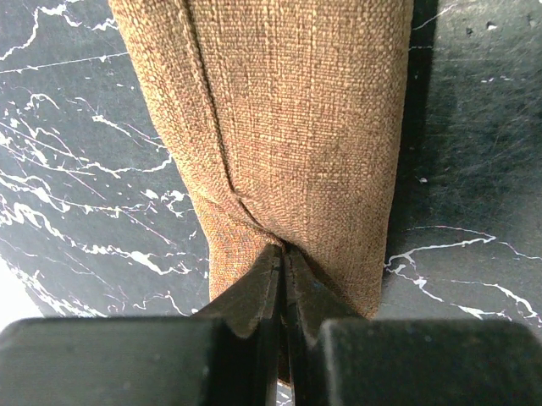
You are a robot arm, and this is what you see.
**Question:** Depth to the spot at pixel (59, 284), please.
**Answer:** 402 millimetres.

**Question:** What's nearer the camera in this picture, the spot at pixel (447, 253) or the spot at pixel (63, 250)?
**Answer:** The spot at pixel (447, 253).

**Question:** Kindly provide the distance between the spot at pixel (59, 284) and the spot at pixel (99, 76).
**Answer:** 312 millimetres.

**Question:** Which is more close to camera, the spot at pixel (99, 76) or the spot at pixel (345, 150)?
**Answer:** The spot at pixel (345, 150).

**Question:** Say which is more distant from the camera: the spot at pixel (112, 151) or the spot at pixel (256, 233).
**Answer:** The spot at pixel (112, 151).

